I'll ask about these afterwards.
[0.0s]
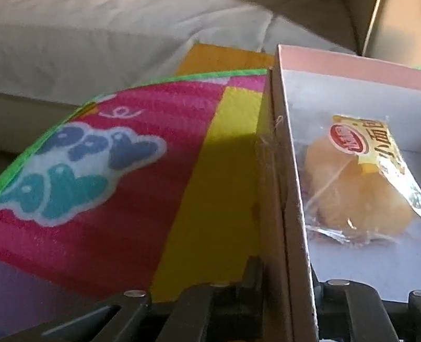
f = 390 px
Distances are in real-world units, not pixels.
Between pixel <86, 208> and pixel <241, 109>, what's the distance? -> 132 millimetres.
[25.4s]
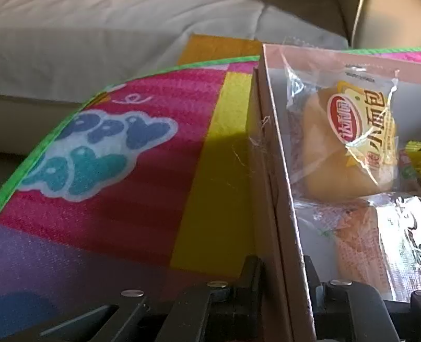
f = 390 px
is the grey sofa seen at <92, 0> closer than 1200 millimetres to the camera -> Yes.
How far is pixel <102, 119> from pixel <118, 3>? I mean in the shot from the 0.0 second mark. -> 517 millimetres.
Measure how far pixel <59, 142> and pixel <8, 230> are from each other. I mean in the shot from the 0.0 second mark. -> 74 millimetres.
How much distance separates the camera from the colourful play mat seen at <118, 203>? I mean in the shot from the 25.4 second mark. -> 209 millimetres.
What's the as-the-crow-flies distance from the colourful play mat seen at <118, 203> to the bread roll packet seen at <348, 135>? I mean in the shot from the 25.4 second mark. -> 127 millimetres.
